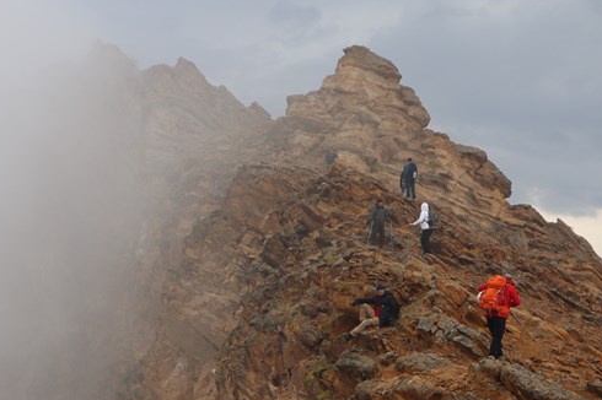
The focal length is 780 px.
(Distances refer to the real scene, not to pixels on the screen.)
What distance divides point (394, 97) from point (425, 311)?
34.8 meters

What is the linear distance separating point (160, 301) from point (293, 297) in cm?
2503

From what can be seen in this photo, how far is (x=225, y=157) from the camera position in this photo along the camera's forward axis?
212 ft

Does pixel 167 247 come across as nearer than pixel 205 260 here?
No

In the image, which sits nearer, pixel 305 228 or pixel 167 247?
pixel 305 228

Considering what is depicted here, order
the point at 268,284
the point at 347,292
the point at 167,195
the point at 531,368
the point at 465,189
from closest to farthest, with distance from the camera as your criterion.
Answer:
1. the point at 531,368
2. the point at 347,292
3. the point at 268,284
4. the point at 465,189
5. the point at 167,195

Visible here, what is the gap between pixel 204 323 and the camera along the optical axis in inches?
1674

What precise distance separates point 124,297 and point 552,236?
1325 inches

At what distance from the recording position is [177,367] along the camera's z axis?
145ft

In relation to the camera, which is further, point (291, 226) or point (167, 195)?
point (167, 195)

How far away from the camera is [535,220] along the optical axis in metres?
42.2

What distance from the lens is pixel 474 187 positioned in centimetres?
4477

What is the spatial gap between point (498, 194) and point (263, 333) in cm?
2009

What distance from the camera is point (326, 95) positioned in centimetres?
5860

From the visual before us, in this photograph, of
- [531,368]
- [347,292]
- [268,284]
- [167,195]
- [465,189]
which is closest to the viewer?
[531,368]

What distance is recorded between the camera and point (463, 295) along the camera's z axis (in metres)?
24.7

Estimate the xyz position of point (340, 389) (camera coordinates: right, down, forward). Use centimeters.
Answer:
(123, 587, 2374)

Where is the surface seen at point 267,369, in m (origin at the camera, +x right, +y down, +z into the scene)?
(-1.33, 6.66, 29.98)

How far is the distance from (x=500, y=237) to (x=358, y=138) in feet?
49.1

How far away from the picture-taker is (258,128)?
2981 inches

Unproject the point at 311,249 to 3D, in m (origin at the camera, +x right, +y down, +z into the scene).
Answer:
(0.44, 2.18, 33.74)

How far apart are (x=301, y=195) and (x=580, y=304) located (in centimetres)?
1404

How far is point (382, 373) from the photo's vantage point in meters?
20.6
